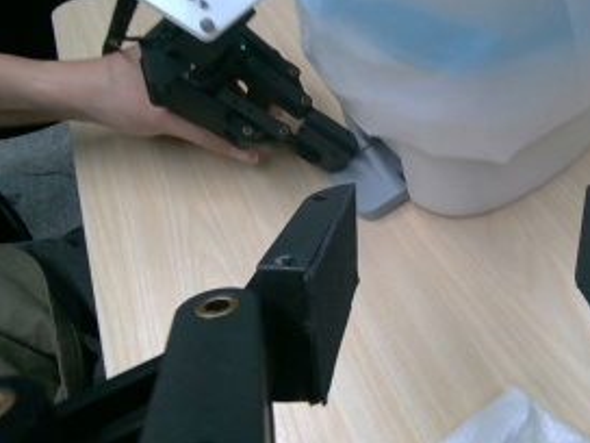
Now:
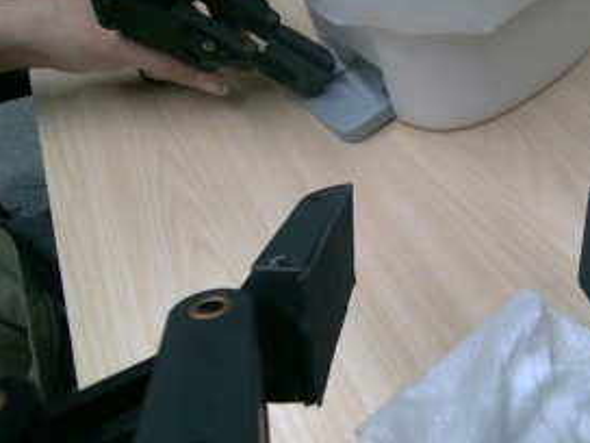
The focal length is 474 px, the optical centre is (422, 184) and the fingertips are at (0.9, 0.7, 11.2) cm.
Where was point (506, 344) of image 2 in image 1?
[496, 442]
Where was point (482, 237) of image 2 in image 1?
[480, 328]
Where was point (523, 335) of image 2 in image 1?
[511, 436]
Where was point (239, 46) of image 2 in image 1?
[273, 129]
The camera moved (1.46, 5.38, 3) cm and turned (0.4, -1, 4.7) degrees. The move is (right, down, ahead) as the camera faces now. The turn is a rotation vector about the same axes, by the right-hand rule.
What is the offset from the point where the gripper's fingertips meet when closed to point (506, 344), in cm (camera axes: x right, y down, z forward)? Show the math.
Match in image 1: (496, 442)
Lens distortion: small
Without the rotation = (496, 442) rotated by (-0.4, 1, -4.7) degrees = (526, 440)
Parallax in y = 440 - 344 = 96 px
Pixels from centre = 440 - 184 = 256 px
Depth = (focal length * move down - pixels from centre * move ahead) / parallax = (474 * 5.38 - 256 * 3) / 96 = (2550.12 - 768) / 96 = 1782.12 / 96 = 18.6 cm
Right of the camera = (x - centre x) * depth / focal length = (506 - 422) * 18.6 / 474 = 3.3 cm
Down from the camera = (y - centre y) * depth / focal length = (344 - 184) * 18.6 / 474 = 6.3 cm
Offset = (right, down, depth) - fingertips = (3.3, 6.3, 18.6) - (0.9, 0.7, 11.2) = (2.4, 5.6, 7.4) cm
If I closed now, would that point be between the fingertips? no
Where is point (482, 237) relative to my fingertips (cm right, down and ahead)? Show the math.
Match in image 1: (480, 328)
Lens distortion: small
Without the rotation = (480, 328) rotated by (-0.4, 1, -4.7) degrees = (500, 326)
Parallax in y = 326 - 237 = 89 px
Pixels from centre = 326 - 184 = 142 px
Depth = (focal length * move down - pixels from centre * move ahead) / parallax = (474 * 5.38 - 142 * 3) / 89 = (2550.12 - 426) / 89 = 2124.12 / 89 = 23.9 cm
Right of the camera = (x - centre x) * depth / focal length = (482 - 422) * 23.9 / 474 = 3.0 cm
Down from the camera = (y - centre y) * depth / focal length = (237 - 184) * 23.9 / 474 = 2.7 cm
Offset = (right, down, depth) - fingertips = (3.0, 2.7, 23.9) - (0.9, 0.7, 11.2) = (2.1, 2.0, 12.7) cm
If I closed now, would that point be between the fingertips? no
